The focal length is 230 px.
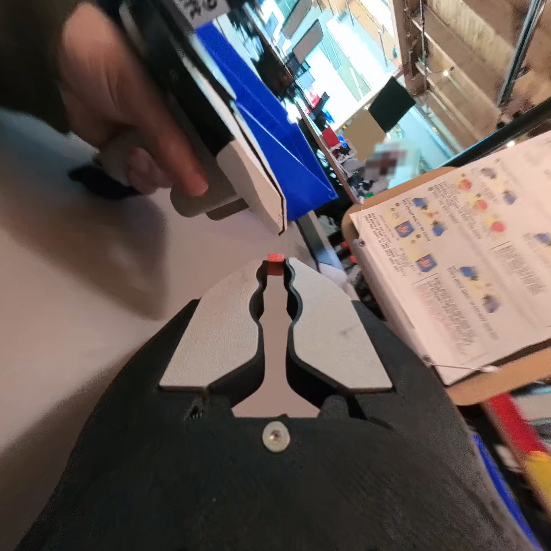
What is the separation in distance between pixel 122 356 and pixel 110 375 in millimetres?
12

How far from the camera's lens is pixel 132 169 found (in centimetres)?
15.5

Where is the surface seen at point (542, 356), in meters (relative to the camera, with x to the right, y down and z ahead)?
(0.365, 0.111, 0.316)

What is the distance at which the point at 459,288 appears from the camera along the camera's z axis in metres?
0.35

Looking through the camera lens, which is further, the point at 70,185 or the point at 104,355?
the point at 70,185

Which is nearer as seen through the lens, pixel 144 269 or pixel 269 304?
pixel 144 269

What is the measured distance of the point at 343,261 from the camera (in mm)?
1513

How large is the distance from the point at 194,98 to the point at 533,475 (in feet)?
6.58

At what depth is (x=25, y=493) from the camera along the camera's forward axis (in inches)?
3.67

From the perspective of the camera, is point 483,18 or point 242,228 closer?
point 242,228

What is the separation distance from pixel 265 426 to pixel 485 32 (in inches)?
257.24

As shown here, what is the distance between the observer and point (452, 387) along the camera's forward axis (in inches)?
12.61

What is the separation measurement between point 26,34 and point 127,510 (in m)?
0.19

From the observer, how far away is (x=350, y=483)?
1.72 inches

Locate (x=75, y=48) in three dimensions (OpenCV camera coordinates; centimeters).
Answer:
(-9.7, -11.0, 11.2)

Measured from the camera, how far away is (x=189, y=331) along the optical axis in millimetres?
80

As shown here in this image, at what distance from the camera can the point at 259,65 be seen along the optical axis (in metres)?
2.74
